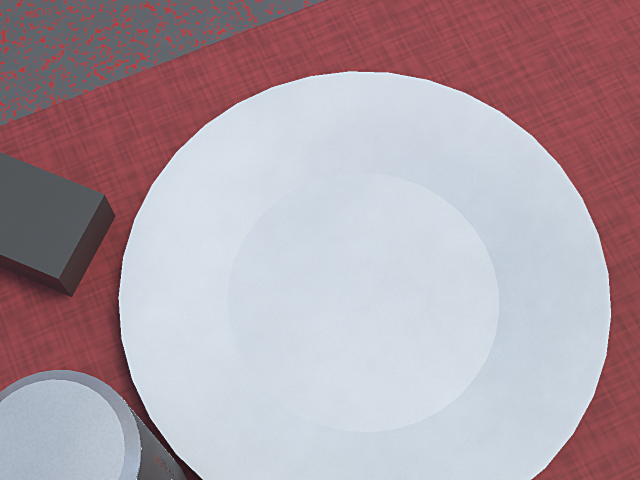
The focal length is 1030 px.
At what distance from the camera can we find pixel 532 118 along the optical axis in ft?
1.629

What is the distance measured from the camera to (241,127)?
18.77 inches

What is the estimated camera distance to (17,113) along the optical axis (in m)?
1.530

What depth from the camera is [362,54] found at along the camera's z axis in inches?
20.06

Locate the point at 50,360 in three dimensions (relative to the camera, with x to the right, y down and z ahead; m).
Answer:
(-0.119, 0.053, 0.454)

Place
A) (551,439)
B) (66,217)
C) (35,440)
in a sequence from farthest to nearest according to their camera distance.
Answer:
(66,217)
(551,439)
(35,440)

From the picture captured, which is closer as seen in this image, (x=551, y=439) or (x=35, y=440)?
(x=35, y=440)

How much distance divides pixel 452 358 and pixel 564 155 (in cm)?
11.6

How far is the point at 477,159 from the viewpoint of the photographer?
0.475 meters

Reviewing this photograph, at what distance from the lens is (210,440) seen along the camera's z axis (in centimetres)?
42.6

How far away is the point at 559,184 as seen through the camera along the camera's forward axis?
1.522ft

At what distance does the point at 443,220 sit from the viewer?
0.473m

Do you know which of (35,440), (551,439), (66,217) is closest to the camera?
(35,440)

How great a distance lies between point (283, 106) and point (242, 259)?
2.93 inches

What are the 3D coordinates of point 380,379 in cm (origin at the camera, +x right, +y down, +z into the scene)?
(2.6, 6.0, 44.7)

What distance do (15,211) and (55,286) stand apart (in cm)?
3.7

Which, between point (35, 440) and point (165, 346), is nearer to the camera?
point (35, 440)

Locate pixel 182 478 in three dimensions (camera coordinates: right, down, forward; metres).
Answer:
(-0.055, 0.095, 0.412)

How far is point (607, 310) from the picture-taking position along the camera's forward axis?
1.450ft

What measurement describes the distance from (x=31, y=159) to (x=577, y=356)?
10.48 inches

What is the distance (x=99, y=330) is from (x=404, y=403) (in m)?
0.139

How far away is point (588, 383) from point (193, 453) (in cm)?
16.6
